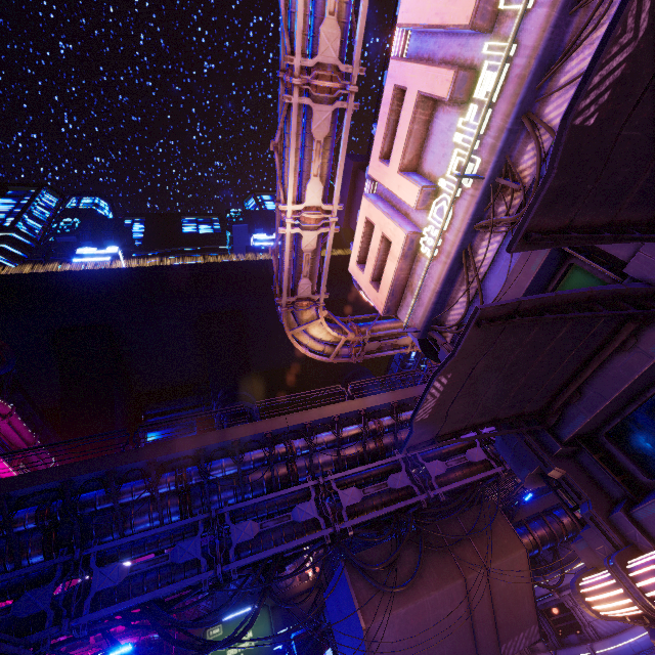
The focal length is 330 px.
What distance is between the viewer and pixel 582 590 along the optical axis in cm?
761

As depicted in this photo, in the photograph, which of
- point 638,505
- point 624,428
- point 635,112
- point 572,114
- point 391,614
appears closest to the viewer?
point 572,114

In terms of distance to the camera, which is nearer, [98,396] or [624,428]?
[624,428]

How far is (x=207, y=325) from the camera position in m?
68.4

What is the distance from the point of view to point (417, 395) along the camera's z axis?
60.6 ft

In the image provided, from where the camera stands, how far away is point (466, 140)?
8.43 metres

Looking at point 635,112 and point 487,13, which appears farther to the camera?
point 487,13

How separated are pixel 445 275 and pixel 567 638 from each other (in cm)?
3834

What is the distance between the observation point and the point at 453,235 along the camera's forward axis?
9.27 metres

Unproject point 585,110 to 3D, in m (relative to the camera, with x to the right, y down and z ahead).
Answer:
(2.44, -2.05, 3.09)

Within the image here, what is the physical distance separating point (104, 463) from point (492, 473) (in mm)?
18605

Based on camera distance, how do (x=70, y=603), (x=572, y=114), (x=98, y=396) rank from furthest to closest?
(x=98, y=396) → (x=70, y=603) → (x=572, y=114)

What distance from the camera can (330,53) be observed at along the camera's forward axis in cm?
1124

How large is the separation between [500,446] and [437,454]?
8897 millimetres

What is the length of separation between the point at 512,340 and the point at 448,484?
14.6 meters

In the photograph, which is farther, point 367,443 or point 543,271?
point 367,443

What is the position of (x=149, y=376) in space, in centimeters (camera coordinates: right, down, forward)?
(-4046, 1108, 7462)

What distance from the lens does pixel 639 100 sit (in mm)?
3301

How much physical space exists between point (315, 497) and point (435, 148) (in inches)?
606

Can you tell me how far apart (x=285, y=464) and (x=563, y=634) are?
3330 cm

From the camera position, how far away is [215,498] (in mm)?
15156

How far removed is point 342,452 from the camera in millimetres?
17500

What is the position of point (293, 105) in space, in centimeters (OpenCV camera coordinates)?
(-124, -801, 1184)
